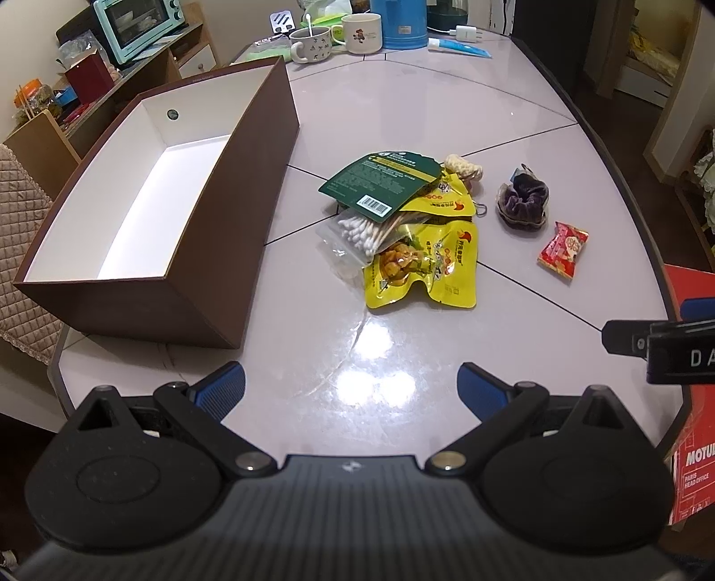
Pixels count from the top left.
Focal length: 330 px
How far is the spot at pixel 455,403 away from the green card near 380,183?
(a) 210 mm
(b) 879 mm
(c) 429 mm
(a) 210 mm
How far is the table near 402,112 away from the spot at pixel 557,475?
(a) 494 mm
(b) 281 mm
(a) 494 mm
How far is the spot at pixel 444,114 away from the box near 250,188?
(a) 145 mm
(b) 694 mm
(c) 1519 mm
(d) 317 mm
(d) 317 mm
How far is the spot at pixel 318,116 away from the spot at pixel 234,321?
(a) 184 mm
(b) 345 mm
(b) 345 mm
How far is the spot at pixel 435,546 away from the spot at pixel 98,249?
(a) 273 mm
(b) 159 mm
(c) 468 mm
(c) 468 mm
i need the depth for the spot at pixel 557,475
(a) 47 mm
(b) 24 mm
(a) 47 mm
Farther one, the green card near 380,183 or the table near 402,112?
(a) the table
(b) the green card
(a) the table
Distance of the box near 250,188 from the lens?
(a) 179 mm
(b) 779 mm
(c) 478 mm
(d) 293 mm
(d) 293 mm
